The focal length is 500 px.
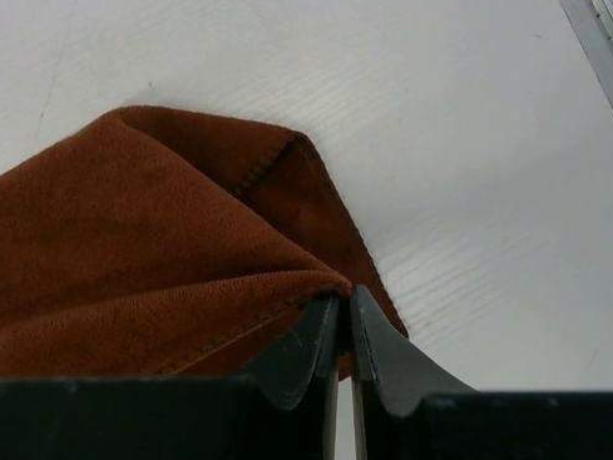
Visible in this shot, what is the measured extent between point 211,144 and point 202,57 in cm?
4.1

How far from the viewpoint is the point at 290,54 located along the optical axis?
22.4cm

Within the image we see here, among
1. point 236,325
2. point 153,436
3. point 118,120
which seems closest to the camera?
point 153,436

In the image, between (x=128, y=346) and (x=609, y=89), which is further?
(x=609, y=89)

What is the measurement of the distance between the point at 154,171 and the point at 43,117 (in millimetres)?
60

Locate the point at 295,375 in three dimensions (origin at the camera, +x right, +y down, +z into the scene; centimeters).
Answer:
(-0.2, 2.4, 8.2)

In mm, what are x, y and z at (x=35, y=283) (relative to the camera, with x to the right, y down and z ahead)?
(-117, 23, 222)

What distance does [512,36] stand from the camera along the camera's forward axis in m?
0.221

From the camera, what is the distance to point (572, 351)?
9.05 inches

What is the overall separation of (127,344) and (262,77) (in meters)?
0.128

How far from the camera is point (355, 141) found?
0.739 feet

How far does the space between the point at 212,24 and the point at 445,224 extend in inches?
5.46

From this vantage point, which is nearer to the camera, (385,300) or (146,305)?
(146,305)

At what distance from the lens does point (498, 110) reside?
0.733ft

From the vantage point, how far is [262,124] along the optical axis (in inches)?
8.54

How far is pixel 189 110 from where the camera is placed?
0.226 metres

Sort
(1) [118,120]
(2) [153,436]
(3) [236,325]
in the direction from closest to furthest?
1. (2) [153,436]
2. (3) [236,325]
3. (1) [118,120]

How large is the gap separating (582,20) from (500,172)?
9.1cm

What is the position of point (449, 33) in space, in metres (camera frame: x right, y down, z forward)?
(0.065, -0.090, 0.222)

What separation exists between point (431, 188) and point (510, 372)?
0.321 ft

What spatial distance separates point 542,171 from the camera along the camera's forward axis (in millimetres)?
225

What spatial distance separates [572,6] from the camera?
9.19 inches

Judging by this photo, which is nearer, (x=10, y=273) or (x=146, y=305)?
(x=146, y=305)
